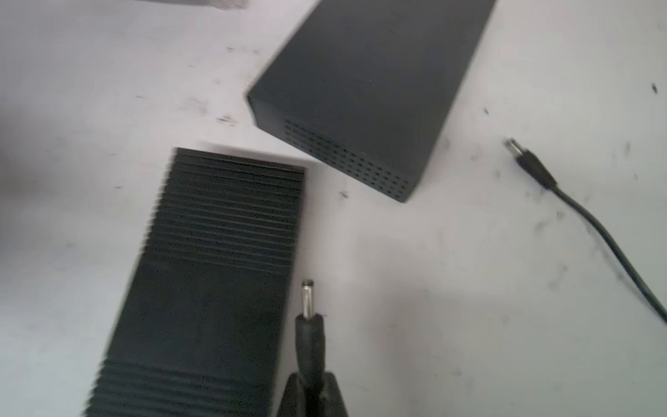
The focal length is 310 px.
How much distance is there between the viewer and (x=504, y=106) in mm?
213

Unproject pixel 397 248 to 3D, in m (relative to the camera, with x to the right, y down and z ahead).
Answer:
(0.034, 0.020, 0.166)

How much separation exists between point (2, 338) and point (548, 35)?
377 millimetres

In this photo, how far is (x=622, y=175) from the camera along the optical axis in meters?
0.20

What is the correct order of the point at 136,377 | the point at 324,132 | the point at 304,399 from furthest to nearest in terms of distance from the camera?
the point at 324,132 > the point at 136,377 > the point at 304,399

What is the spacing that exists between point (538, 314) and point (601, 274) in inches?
1.76

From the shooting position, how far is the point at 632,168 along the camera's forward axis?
20.3 cm

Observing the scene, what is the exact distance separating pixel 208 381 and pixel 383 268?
9.4 cm

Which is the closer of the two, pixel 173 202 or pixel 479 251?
pixel 173 202

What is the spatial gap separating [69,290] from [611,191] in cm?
30.2

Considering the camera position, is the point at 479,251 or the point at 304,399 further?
the point at 479,251

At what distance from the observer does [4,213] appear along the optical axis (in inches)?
5.85

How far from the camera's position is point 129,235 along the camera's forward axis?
0.499ft

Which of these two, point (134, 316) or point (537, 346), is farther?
point (537, 346)

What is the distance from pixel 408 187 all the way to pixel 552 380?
10.7 centimetres

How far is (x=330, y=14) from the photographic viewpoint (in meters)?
0.20

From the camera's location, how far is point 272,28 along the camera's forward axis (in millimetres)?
220

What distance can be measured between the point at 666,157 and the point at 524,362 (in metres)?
0.17

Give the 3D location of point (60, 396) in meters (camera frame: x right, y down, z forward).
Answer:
(-0.118, 0.076, 0.123)

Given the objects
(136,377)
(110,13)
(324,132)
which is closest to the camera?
(136,377)

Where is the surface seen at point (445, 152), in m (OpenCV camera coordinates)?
(0.068, -0.032, 0.194)

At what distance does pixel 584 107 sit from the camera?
0.22 metres

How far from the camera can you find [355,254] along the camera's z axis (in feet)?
0.53
